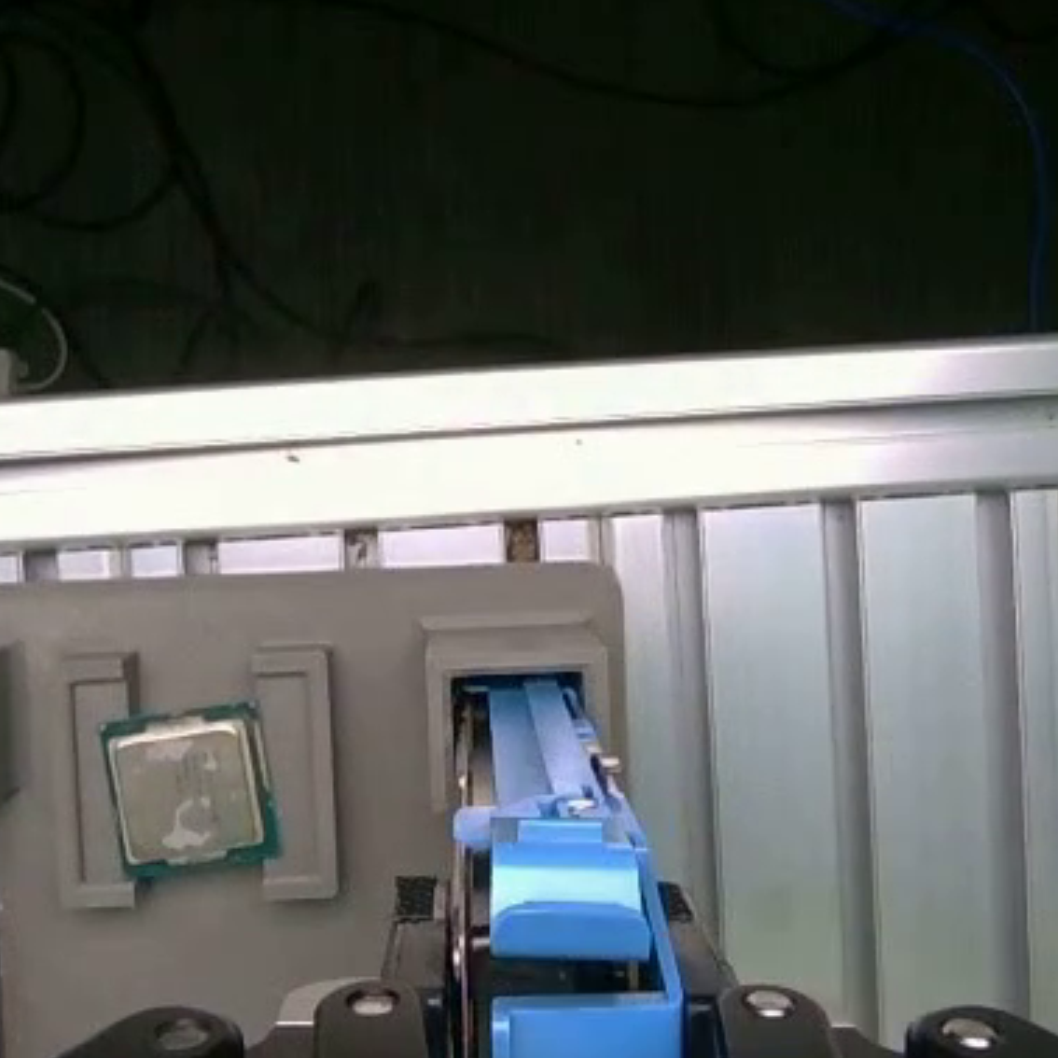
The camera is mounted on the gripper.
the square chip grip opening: 0.035 m.
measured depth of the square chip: 0.256 m.
